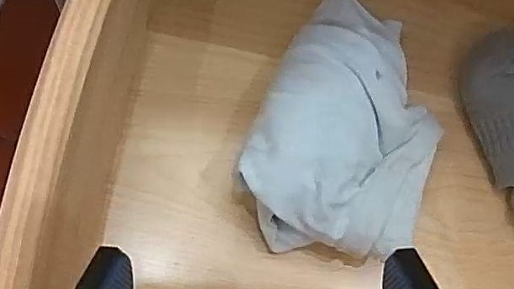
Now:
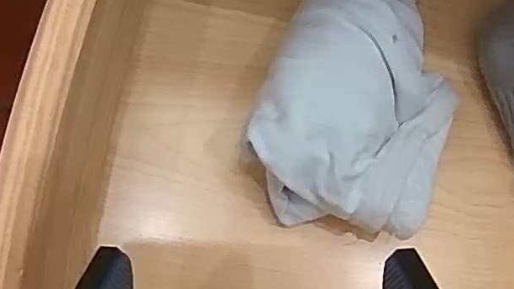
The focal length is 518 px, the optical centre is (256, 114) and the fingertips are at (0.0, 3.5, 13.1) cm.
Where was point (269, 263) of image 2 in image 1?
[259, 287]
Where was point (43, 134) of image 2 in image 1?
[48, 163]
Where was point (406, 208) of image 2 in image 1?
[391, 234]
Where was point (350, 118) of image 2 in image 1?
[338, 149]
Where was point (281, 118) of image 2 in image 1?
[272, 150]
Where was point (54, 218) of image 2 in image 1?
[58, 240]
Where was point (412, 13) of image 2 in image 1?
[396, 49]
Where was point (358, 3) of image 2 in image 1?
[344, 41]
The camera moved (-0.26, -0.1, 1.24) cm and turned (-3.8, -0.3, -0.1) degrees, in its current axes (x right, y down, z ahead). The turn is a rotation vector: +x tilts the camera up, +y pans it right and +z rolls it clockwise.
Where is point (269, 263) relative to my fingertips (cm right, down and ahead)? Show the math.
Same point in image 1: (259, 287)
Lens distortion: too large to triangulate
Estimated depth ≈ 20.3 cm
Right of the camera ≈ 0.5 cm
Down from the camera ≈ 6.0 cm
Offset = (right, down, depth) - fingertips = (0.5, 6.0, 20.3) - (0.0, 3.5, 13.1) = (0.5, 2.5, 7.2) cm
Would the fingertips close on that exact spot? no
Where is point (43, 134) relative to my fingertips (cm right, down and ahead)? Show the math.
Same point in image 1: (48, 163)
Lens distortion: too large to triangulate
Estimated depth ≈ 13.5 cm
Right of the camera ≈ -5.9 cm
Down from the camera ≈ 0.6 cm
Offset = (right, down, depth) - fingertips = (-5.9, 0.6, 13.5) - (0.0, 3.5, 13.1) = (-5.9, -2.9, 0.4) cm
Would the fingertips close on that exact spot? no
